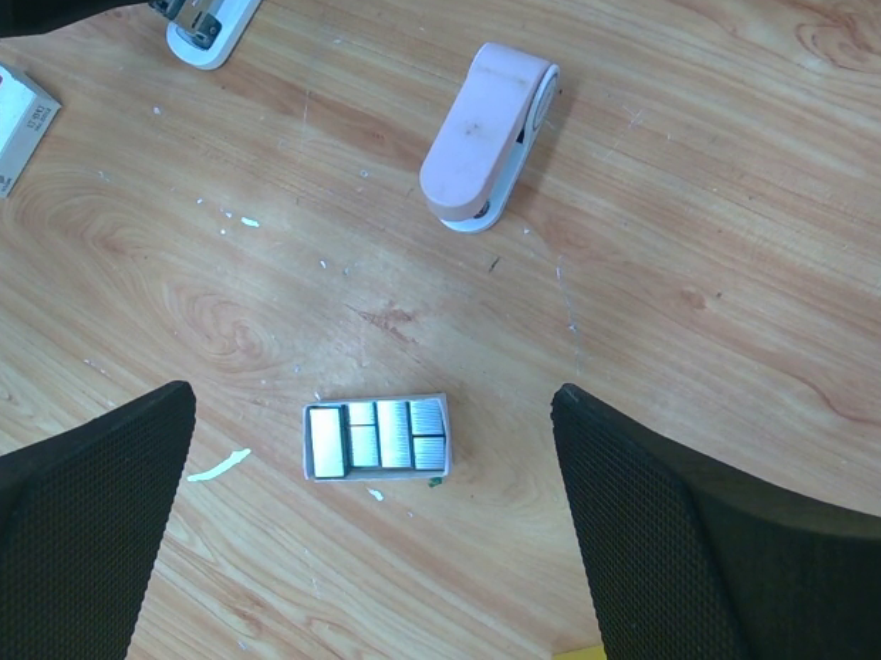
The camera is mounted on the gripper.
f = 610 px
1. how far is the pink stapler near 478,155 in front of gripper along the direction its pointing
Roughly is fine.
9 centimetres in the pointing direction.
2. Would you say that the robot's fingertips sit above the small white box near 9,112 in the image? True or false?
False.
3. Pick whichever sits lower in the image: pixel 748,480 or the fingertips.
In the image, pixel 748,480 appears lower than the fingertips.
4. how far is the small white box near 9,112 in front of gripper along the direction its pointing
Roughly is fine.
17 centimetres in the pointing direction.
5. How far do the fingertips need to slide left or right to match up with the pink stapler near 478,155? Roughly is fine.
Roughly 3 centimetres to the right.
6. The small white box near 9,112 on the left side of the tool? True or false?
true
